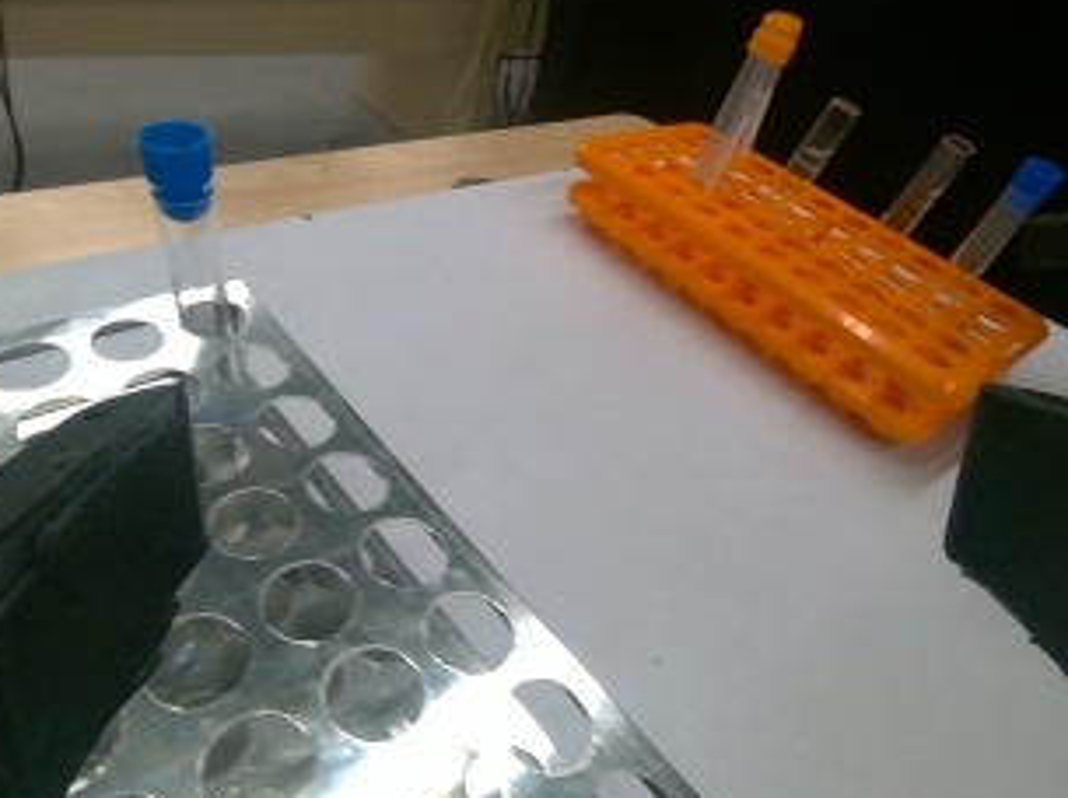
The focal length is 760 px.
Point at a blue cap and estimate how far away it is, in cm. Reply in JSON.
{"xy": [169, 141], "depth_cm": 17.2}
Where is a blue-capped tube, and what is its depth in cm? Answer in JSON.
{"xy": [1038, 176], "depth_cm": 31.1}
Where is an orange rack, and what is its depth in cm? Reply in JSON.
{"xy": [856, 309], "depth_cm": 35.5}
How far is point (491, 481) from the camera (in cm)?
28.7
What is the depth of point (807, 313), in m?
0.355
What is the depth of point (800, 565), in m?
0.288
